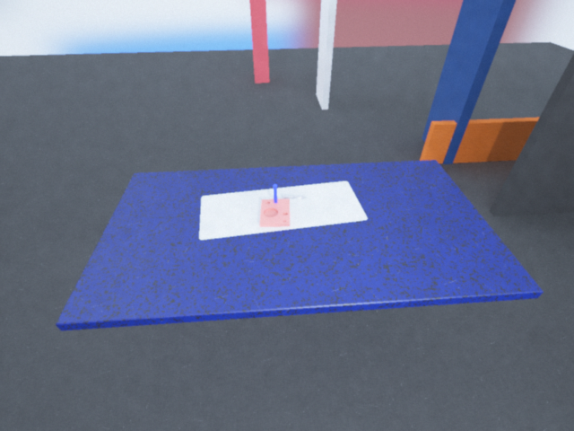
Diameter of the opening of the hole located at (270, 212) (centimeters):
4.4 cm
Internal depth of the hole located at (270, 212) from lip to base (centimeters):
1.0 cm
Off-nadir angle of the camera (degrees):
49°
